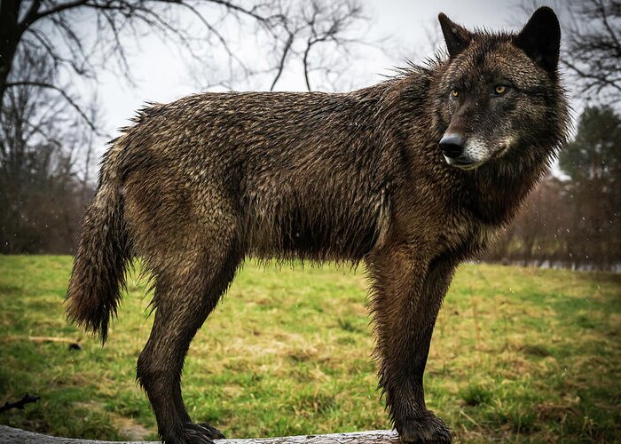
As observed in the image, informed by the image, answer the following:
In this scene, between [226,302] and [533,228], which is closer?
[226,302]

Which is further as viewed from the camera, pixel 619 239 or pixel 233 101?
pixel 619 239

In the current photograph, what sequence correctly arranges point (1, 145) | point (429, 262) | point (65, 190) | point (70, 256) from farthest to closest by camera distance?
point (70, 256), point (65, 190), point (1, 145), point (429, 262)

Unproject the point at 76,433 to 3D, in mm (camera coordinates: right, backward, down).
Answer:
(-2386, -5402, 2160)

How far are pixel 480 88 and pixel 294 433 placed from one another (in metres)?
4.05

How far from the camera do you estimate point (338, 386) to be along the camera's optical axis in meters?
6.48

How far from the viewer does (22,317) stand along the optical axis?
29.2 feet

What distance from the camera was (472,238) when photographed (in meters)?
3.24

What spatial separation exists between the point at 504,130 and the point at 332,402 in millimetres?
4245

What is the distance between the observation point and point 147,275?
11.3 ft

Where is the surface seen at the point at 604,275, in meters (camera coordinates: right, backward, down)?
(6.54, -11.77, 1.19)

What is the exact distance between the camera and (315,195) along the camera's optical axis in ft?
11.3

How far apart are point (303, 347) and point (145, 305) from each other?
4012mm

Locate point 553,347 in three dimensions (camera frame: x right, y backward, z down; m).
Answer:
(3.96, -8.65, 2.05)

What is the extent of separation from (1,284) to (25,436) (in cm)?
814

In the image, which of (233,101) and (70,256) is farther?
(70,256)

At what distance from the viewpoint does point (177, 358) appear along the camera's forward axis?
3.21 m

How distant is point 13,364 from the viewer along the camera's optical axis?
23.1 feet

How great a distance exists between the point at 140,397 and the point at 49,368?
5.11 ft

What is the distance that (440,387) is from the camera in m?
6.71

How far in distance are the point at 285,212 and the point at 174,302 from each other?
890mm

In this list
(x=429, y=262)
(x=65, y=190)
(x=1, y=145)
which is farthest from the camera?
(x=65, y=190)

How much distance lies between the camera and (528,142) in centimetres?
300
